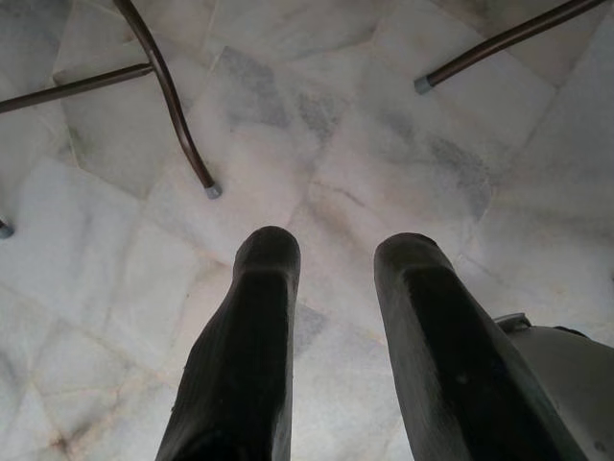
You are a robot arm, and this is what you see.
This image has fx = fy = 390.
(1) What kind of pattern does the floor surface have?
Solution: Marble-like veins and patches
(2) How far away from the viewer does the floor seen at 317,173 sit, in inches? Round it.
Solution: 26 inches
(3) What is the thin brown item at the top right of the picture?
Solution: A metal leg with a grey tip
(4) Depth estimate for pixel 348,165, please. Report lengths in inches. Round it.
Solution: 26 inches
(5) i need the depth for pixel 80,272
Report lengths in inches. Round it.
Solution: 29 inches
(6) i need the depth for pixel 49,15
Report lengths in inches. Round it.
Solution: 32 inches
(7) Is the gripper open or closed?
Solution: Open
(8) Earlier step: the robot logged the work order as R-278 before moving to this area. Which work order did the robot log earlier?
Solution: The robot logged work order R-278.
